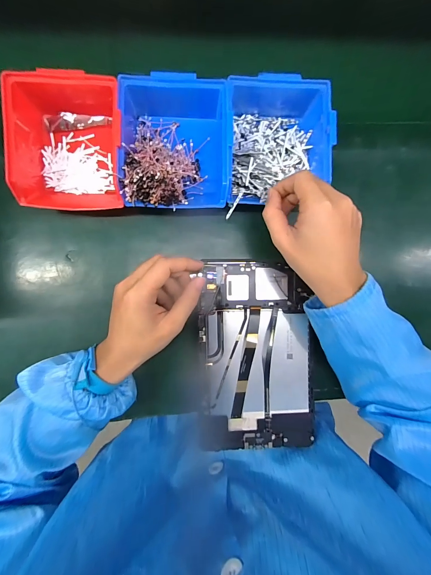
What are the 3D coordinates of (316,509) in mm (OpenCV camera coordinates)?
(111, 244, 293)

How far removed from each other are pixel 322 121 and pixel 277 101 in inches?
3.07

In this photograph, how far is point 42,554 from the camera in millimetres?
226

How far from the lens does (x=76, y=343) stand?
348mm

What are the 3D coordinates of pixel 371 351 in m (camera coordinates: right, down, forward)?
(0.164, 0.068, 0.280)

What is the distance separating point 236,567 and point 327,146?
1.392ft

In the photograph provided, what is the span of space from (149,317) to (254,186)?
0.674 feet

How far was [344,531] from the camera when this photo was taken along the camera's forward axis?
0.27 meters

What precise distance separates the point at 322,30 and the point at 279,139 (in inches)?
25.39

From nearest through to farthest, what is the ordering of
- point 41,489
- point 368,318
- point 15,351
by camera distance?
1. point 368,318
2. point 41,489
3. point 15,351

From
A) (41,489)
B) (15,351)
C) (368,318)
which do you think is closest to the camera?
(368,318)

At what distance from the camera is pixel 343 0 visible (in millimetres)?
669

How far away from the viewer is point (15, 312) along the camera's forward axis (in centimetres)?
35.1

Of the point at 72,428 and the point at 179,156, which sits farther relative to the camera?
the point at 179,156

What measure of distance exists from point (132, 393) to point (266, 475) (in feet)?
0.66

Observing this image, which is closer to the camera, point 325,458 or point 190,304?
point 190,304

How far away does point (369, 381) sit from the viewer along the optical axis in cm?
30.9

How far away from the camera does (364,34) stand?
0.69 meters

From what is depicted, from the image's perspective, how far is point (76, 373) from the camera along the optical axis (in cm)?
28.5

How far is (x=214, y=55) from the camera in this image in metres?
0.72

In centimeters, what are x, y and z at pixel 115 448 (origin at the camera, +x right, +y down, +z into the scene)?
(-12.6, 20.4, 33.5)

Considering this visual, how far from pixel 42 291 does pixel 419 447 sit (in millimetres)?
477

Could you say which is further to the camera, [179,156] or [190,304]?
[179,156]
